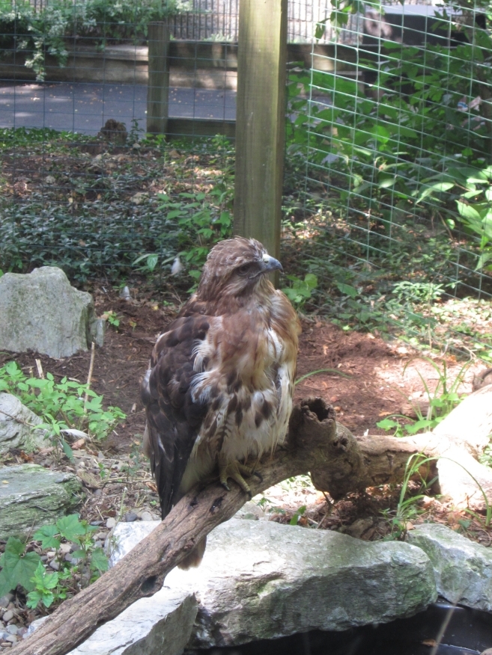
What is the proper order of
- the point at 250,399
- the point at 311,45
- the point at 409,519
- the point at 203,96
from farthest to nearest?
the point at 203,96 > the point at 311,45 > the point at 409,519 > the point at 250,399

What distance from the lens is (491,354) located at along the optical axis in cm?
494

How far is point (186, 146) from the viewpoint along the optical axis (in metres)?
7.00

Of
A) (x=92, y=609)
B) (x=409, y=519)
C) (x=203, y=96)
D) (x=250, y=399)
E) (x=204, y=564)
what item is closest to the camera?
(x=92, y=609)

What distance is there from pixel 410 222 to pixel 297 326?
134 inches

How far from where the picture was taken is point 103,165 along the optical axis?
6.89 m

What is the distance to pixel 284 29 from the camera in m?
4.18

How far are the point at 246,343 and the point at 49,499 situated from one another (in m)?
1.29

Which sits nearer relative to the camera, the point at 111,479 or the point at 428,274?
the point at 111,479

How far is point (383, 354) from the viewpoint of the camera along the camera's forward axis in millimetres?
5110

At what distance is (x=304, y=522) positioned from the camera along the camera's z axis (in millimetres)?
3692

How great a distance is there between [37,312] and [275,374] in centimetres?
267

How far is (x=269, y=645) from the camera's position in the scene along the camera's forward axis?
3.12 m

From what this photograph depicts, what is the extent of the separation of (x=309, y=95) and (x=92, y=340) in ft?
8.05

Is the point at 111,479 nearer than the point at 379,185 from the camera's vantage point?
Yes

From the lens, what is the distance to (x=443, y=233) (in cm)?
592

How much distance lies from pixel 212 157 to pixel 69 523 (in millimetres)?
4735

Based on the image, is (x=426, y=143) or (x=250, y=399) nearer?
(x=250, y=399)

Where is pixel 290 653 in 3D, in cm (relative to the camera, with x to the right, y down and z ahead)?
(18, 131, 316)

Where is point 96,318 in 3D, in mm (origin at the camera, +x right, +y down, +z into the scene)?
(-1018, -64, 5327)

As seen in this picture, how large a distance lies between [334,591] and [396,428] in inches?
49.8

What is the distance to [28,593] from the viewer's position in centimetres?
300

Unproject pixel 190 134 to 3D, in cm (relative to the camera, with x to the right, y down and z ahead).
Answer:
(-51, -176, 708)
